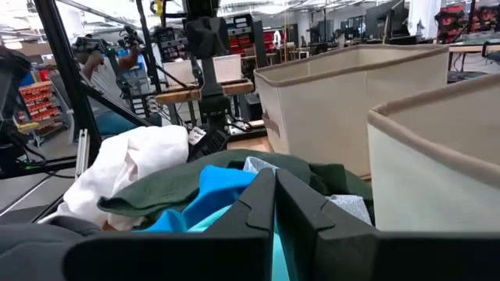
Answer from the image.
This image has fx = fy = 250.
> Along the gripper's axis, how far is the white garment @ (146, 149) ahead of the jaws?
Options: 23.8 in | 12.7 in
12.7 in
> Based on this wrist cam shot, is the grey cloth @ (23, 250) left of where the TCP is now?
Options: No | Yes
Yes
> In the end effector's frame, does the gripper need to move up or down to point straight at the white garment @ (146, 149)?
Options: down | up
down
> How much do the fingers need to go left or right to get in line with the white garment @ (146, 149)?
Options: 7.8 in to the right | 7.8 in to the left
7.8 in to the left
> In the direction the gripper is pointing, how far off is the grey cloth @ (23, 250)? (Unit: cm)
0.6 cm.
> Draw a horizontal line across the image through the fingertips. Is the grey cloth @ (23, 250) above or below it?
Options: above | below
below
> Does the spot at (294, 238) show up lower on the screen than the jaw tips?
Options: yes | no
yes
